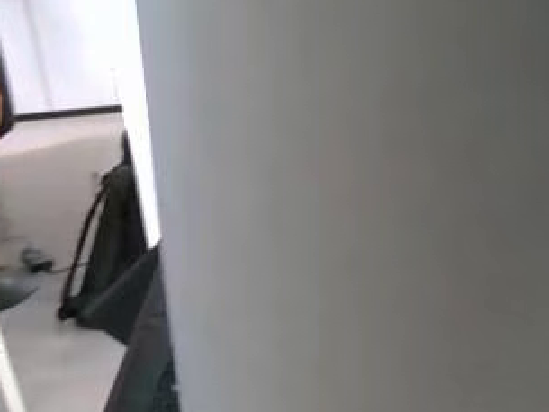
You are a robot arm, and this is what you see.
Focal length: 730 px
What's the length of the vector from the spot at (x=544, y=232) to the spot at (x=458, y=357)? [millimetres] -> approximately 11 millimeters
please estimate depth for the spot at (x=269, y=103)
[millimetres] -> approximately 52 millimeters
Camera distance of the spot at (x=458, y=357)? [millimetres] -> approximately 52 millimeters
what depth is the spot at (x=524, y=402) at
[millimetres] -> approximately 52 millimeters
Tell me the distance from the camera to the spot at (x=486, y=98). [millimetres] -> approximately 48 millimeters
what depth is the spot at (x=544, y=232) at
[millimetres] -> approximately 50 millimeters
